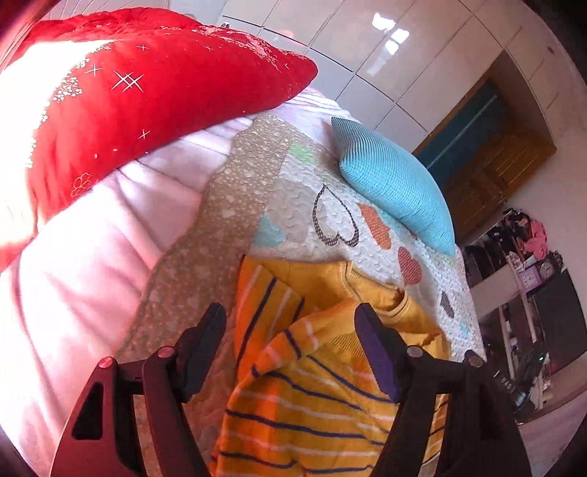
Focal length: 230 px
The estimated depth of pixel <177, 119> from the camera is 10.1 in.
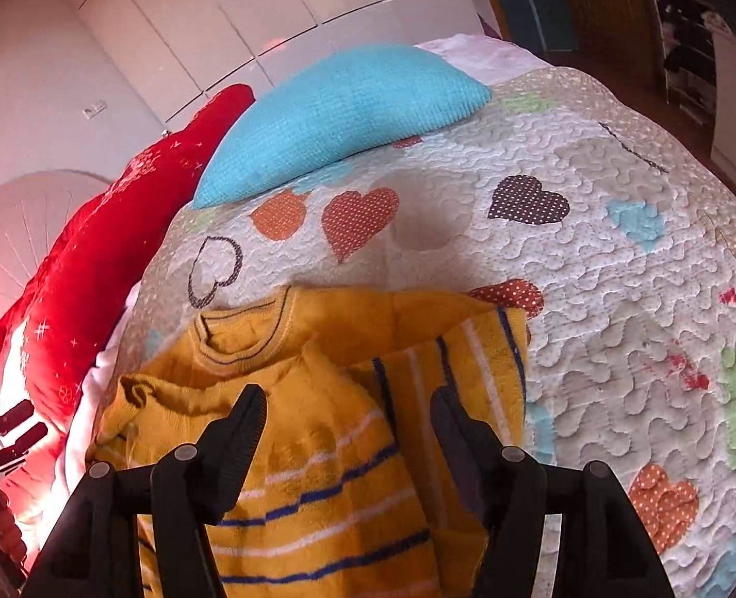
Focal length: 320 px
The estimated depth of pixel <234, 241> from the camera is 15.5 in.
